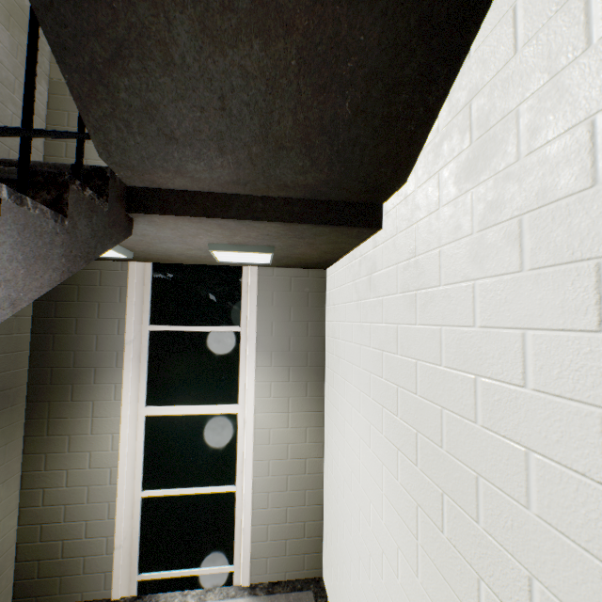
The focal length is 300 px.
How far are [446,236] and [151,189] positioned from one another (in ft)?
5.11

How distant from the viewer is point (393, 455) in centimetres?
166

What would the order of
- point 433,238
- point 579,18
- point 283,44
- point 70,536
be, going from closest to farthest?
point 579,18, point 283,44, point 433,238, point 70,536

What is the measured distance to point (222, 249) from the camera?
2346 millimetres

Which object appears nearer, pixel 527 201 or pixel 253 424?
pixel 527 201

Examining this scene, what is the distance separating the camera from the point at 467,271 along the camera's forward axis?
3.64 ft

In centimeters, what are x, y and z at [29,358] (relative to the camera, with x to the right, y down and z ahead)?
(-270, 58, 299)

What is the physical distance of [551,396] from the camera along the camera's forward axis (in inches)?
30.7

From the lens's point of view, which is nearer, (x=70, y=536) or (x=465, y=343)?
(x=465, y=343)

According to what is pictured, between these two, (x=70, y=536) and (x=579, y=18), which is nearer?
(x=579, y=18)

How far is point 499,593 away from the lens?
93 cm

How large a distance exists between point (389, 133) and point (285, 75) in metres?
0.52

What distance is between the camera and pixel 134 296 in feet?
10.3

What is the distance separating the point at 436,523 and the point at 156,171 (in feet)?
6.74

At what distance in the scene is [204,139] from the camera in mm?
1347

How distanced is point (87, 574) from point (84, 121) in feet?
13.2

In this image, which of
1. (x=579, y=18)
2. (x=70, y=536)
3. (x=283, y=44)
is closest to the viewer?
(x=579, y=18)

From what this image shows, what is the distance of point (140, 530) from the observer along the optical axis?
10.5ft

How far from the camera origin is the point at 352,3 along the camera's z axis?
100 cm

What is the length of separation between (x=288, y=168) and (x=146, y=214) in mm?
858

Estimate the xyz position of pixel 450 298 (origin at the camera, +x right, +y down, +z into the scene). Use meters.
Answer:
(0.60, -0.01, 1.20)

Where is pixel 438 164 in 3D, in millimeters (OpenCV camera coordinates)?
(597, -593, 1305)

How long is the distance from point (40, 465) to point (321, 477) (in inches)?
111
